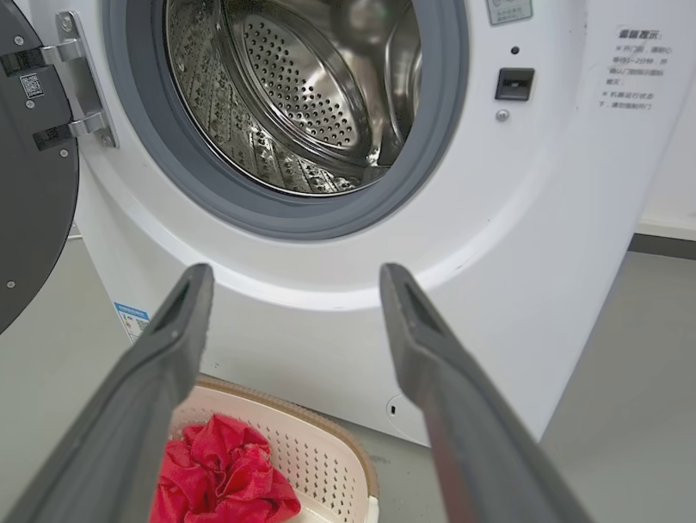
Q: Depth to the surface at <327, 258>, please. No need to be exact.
A: about 46 centimetres
Q: Depth to the surface at <257, 29>, please. No need to be exact.
A: about 71 centimetres
Q: Depth to the surface at <410, 150>, please. No need to be exact.
A: about 37 centimetres
